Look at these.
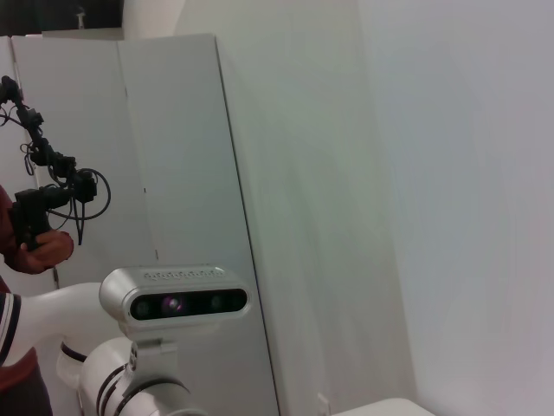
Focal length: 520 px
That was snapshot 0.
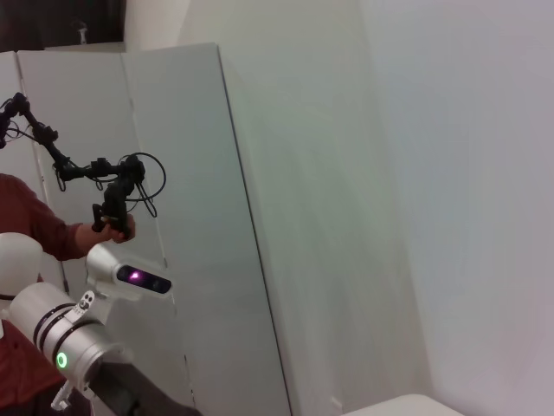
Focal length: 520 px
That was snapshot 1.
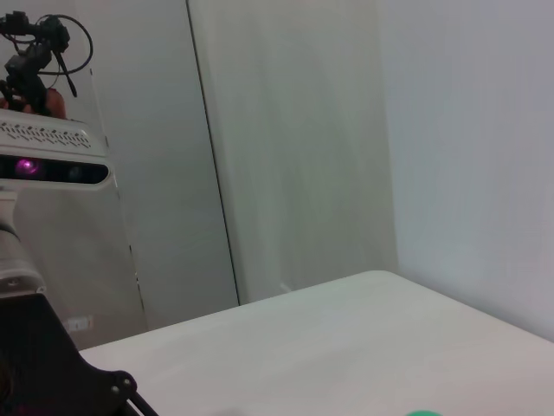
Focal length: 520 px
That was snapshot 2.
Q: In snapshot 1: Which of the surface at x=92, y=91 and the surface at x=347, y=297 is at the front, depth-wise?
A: The surface at x=347, y=297.
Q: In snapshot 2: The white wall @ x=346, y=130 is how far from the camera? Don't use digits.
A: One hundred six centimetres.
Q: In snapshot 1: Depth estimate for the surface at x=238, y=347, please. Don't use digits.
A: Two hundred eighteen centimetres.
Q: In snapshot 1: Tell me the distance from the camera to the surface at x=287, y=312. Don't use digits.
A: One hundred ninety-six centimetres.
